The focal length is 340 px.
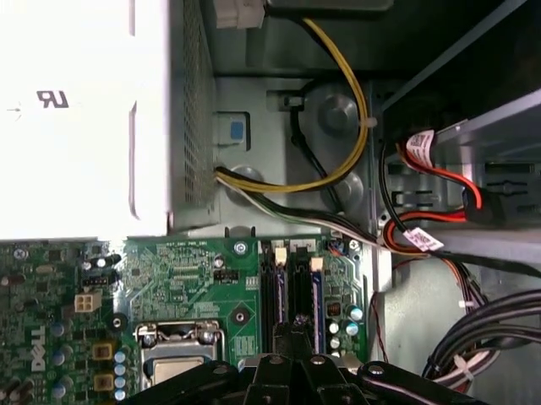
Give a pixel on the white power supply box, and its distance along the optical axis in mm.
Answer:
(76, 110), 69 mm

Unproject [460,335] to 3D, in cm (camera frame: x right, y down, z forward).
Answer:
(9.8, 6.7, 17.0)

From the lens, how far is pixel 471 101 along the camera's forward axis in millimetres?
140

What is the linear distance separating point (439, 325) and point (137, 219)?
0.240 meters

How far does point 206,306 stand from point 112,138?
6.29 inches

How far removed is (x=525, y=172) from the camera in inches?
9.20

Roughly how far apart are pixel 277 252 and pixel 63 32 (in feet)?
0.519

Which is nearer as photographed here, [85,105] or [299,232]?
[85,105]

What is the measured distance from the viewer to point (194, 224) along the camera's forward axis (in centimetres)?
10.7

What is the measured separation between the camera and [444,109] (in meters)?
0.157

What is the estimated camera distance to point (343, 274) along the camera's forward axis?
0.711 feet

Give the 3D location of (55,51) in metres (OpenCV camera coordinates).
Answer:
(-0.045, -0.032, 0.069)

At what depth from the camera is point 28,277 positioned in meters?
0.201

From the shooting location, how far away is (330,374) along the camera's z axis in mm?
100

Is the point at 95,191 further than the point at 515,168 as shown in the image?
No

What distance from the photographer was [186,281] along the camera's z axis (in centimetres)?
20.9

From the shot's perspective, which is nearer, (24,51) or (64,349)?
(24,51)

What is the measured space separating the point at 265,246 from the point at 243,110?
9.3 cm
